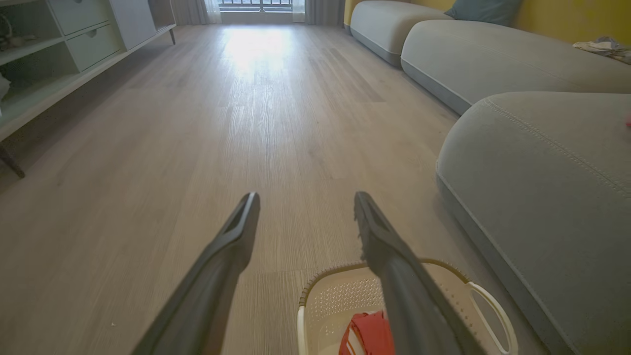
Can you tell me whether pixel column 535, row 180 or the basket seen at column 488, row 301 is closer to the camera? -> The basket seen at column 488, row 301.
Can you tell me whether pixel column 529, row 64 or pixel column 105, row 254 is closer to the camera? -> Pixel column 105, row 254.
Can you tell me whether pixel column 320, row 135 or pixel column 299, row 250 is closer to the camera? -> Pixel column 299, row 250.
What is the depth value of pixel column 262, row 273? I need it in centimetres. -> 54.8 cm.
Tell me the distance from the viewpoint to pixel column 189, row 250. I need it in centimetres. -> 58.8 cm.
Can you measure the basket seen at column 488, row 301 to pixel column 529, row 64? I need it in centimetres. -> 87.6 cm.
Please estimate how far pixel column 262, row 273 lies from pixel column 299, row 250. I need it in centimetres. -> 10.2 cm.
